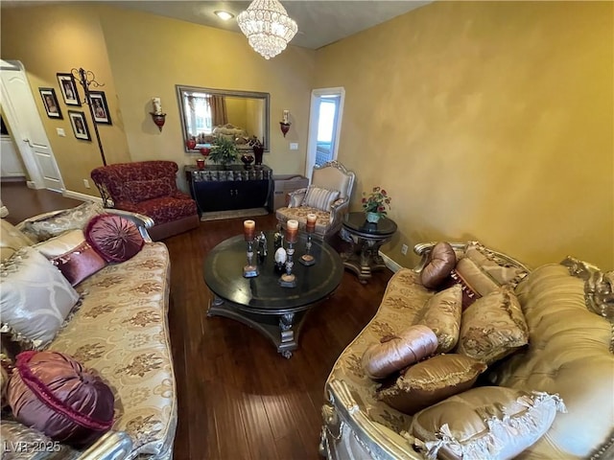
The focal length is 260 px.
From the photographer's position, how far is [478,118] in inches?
81.7

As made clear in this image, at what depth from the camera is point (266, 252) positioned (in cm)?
219

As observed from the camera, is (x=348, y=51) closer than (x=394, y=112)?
No

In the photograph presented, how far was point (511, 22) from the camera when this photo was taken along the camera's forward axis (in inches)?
71.0

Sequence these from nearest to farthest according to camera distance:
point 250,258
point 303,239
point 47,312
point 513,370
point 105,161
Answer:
point 513,370, point 47,312, point 250,258, point 303,239, point 105,161

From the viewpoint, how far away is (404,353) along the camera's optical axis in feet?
3.52

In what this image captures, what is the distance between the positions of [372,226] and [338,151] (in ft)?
5.74

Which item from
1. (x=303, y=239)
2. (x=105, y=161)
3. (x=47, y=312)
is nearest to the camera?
(x=47, y=312)

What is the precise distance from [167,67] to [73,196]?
2.93 meters

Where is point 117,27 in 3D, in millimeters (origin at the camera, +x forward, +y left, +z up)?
(3189, 2347, 2514)

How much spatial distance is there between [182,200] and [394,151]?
283cm

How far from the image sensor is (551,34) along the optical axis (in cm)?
161

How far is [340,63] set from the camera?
12.1 feet

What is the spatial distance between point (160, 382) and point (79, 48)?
445 centimetres

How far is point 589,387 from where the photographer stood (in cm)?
81

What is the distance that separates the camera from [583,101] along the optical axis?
1501 mm

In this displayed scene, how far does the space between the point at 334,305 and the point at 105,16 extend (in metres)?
4.31

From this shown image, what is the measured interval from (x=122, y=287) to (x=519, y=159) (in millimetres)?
2899

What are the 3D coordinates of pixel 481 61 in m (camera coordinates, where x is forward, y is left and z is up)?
(2.02, -1.36, 1.32)

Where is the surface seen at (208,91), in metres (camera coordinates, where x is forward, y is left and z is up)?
(3.87, 1.48, 2.09)

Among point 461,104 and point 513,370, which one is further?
point 461,104

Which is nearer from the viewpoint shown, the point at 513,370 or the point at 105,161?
the point at 513,370

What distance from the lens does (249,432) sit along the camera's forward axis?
57.3 inches
